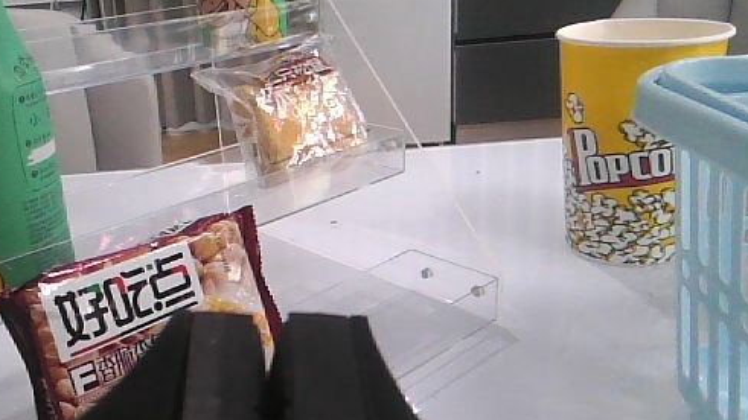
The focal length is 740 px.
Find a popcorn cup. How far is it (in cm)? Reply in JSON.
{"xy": [620, 171], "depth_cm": 55.9}
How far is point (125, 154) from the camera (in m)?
1.675
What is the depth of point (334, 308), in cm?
56.5
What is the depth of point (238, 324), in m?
0.114
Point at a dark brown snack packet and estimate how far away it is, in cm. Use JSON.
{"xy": [84, 321], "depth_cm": 34.8}
